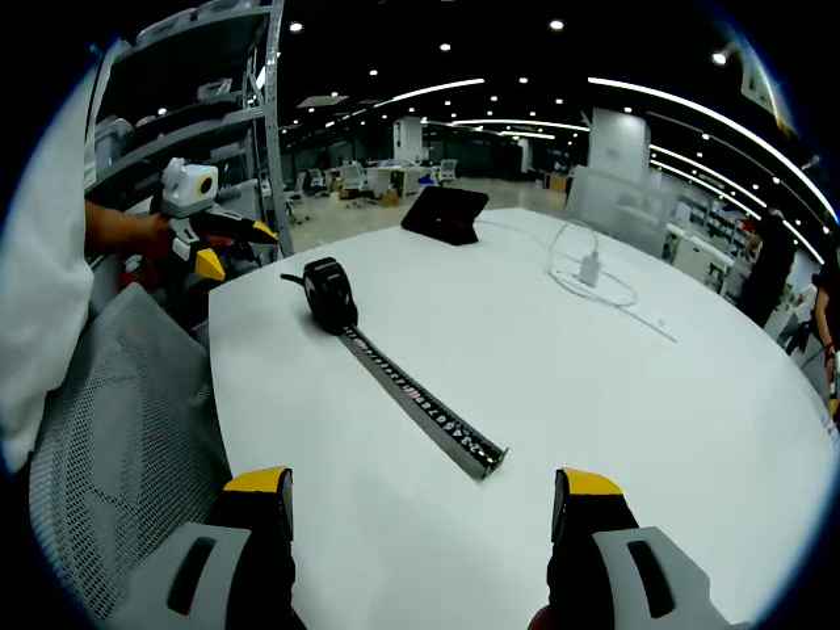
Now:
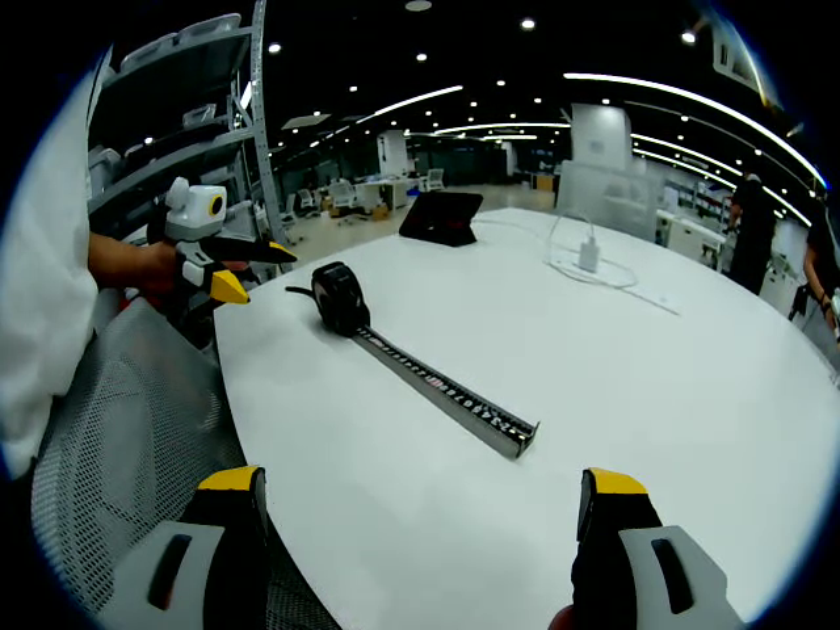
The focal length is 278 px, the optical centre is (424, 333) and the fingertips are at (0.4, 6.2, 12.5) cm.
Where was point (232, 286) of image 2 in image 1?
[213, 265]
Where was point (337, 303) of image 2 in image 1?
[325, 302]
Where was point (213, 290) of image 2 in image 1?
[196, 267]
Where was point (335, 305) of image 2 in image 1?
[322, 302]
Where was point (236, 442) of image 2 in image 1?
[219, 429]
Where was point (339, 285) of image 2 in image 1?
[328, 283]
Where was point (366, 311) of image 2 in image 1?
[354, 310]
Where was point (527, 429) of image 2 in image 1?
[496, 452]
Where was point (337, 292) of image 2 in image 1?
[326, 290]
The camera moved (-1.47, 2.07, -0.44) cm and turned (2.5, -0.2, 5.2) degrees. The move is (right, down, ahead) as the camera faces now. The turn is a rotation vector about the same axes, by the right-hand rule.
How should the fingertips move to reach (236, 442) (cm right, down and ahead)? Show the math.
In image 1: (219, 429)
Lens distortion: too large to triangulate
Depth by eye ≈ 24.9 cm
Right of the camera ≈ -21.7 cm
Down from the camera ≈ 12.7 cm
From the fingertips = (right, down, depth) - fingertips = (-21.7, 12.7, 24.9) - (0.4, 6.2, 12.5) = (-22.1, 6.5, 12.4) cm
If I closed now, would that point be between the fingertips? no
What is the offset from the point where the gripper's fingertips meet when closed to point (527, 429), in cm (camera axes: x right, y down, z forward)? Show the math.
In image 1: (496, 452)
Lens distortion: too large to triangulate
Depth by eye ≈ 19.4 cm
Right of the camera ≈ 7.9 cm
Down from the camera ≈ 7.4 cm
From the fingertips = (right, down, depth) - fingertips = (7.9, 7.4, 19.4) - (0.4, 6.2, 12.5) = (7.5, 1.2, 6.9) cm
If I closed now, would that point be between the fingertips? no
